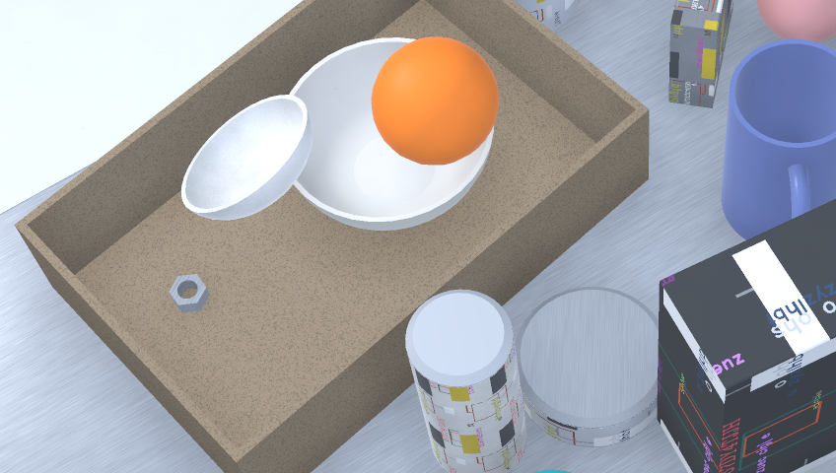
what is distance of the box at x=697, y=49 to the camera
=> 1035 millimetres
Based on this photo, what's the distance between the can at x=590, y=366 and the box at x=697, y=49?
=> 200 millimetres
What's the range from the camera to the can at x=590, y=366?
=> 972 millimetres
